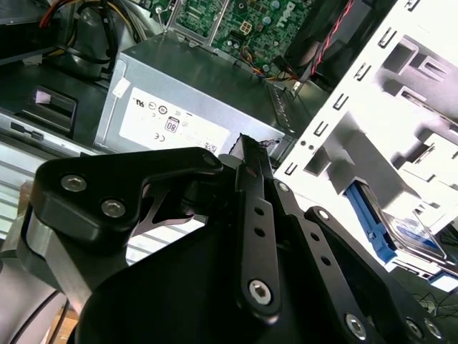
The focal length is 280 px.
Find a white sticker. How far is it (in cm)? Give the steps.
Pixel: (123, 84)
Edge pixels: (116, 95), (126, 79)
Apparent span = sqrt((126 - 116)**2 + (95 - 79)**2) = 19 px
Actual span ~ 1.4 cm
Distance = focal length * actual span / apparent span = 280 * 1.4 / 19 = 20.6 cm
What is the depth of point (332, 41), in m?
0.180
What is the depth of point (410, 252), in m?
0.285
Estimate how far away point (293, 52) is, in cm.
25.1
